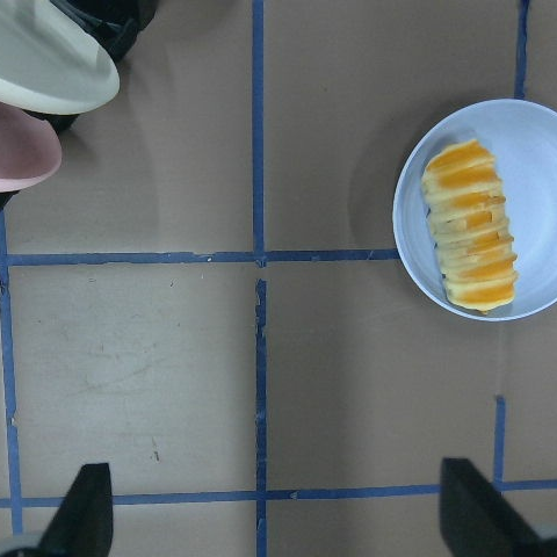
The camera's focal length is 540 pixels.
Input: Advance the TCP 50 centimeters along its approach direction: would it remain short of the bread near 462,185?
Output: no
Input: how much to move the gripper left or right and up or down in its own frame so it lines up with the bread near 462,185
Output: Move the gripper 18.6 centimeters right and 10.5 centimeters up.
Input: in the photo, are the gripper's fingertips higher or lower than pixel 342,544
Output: In the photo, the gripper's fingertips appear higher than pixel 342,544.
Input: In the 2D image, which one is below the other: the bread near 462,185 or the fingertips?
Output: In the 2D image, the fingertips are below the bread near 462,185.
